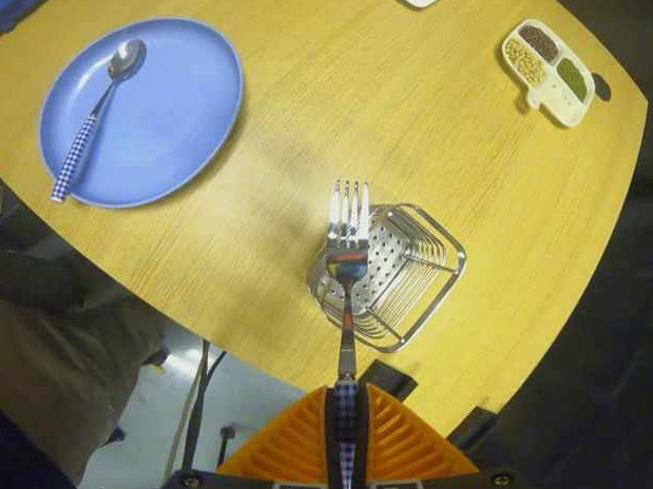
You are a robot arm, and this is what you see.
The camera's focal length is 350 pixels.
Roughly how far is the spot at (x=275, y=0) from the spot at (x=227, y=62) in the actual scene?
12.3cm
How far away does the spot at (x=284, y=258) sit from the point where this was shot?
30.6cm
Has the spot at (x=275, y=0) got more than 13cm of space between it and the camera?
yes
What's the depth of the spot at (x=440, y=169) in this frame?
32.4cm
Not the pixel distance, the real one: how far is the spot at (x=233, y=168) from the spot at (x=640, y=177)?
64.4cm
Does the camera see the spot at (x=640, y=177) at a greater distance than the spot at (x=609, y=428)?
yes
